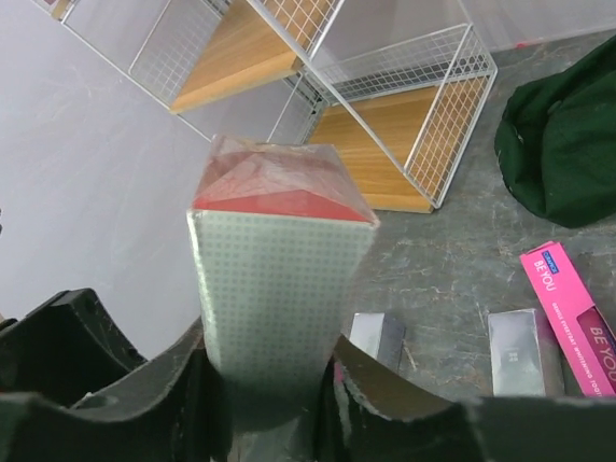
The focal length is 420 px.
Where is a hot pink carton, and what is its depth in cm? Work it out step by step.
Location: (586, 338)
Edge pixels: (555, 331), (597, 311)
Size in pixels = √((597 − 555)² + (331 − 311)²) = 47 px
True size ≈ 3.7 cm
Distance from the camera = focal length × true size / size in pixels = 420 × 3.7 / 47 = 33.1 cm
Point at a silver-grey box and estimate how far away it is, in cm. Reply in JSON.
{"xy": [526, 352], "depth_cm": 32.4}
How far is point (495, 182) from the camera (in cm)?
45.8
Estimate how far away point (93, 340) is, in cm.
19.5
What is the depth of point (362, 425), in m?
0.061
